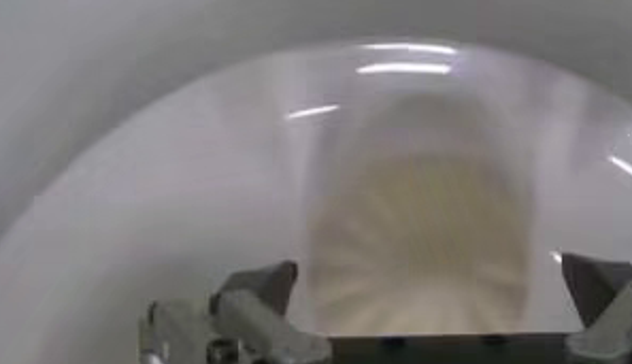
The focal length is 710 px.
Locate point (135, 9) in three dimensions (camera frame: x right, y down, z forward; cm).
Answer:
(-6.9, -6.7, 28.2)

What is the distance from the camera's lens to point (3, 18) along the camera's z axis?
0.284 m

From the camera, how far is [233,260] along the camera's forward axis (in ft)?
0.857

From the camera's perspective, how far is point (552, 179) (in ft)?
0.831

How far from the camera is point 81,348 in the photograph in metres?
0.256

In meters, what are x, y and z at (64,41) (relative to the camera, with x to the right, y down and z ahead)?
(-0.095, -0.054, 0.282)

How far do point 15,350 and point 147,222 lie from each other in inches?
2.23

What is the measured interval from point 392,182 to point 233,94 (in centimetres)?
6.5

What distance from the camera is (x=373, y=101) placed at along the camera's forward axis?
254mm

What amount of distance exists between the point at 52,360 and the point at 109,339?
0.060 feet

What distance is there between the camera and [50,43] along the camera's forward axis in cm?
28.2

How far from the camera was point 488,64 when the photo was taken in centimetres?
24.9

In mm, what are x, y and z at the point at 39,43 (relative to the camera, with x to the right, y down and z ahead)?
(-104, -53, 282)

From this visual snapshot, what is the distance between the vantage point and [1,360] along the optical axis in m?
0.250

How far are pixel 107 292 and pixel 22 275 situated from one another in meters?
0.027

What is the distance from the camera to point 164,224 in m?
0.258

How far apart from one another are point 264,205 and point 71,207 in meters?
0.064

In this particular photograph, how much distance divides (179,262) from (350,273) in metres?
0.060
